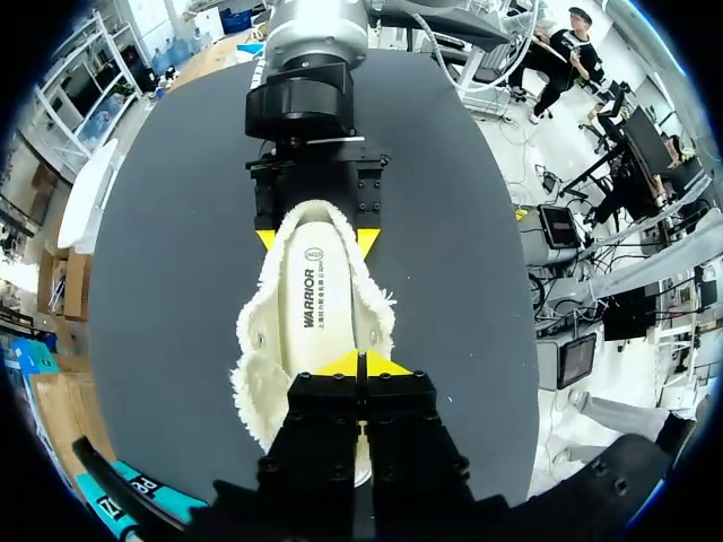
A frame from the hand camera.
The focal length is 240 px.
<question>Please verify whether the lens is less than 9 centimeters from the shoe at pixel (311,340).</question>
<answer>no</answer>
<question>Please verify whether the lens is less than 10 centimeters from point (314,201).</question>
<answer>no</answer>
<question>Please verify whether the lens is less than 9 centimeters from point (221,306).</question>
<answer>no</answer>
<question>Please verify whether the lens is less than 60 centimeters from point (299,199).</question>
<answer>yes</answer>
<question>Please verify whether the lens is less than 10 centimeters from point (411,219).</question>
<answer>no</answer>
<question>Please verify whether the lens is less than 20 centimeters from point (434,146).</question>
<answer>no</answer>
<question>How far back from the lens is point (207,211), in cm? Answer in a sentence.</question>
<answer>The camera is separated from point (207,211) by 24.3 centimeters.</answer>
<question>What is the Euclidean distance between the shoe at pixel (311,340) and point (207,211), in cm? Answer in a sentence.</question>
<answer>The distance from the shoe at pixel (311,340) to point (207,211) is 20.3 centimeters.</answer>
